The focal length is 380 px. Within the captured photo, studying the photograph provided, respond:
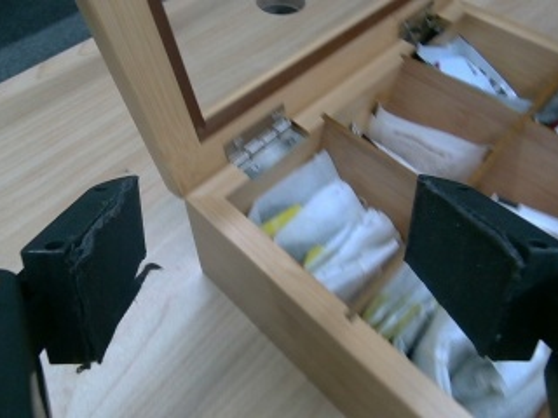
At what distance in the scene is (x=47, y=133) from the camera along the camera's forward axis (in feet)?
0.88

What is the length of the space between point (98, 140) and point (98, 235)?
228 mm

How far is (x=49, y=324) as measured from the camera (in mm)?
64

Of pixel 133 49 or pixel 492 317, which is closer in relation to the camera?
pixel 492 317

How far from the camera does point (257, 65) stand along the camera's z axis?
32.6 cm

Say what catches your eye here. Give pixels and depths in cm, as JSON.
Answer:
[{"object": "box", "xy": [274, 288], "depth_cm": 14.4}]

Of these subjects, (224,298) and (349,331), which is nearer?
(349,331)

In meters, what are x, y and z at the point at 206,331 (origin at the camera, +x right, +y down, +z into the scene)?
(-0.039, 0.065, 0.199)

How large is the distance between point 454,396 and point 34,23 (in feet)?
6.13

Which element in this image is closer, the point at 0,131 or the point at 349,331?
the point at 349,331

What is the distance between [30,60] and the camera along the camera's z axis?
1326 mm

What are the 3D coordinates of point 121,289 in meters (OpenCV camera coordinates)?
(-0.035, 0.018, 0.080)

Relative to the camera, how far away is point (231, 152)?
0.551ft

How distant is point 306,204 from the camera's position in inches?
7.43

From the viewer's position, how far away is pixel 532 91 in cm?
24.7

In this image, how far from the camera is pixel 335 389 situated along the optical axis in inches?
6.52

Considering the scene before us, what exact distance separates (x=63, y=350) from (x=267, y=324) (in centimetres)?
12.8

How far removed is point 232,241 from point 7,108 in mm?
253
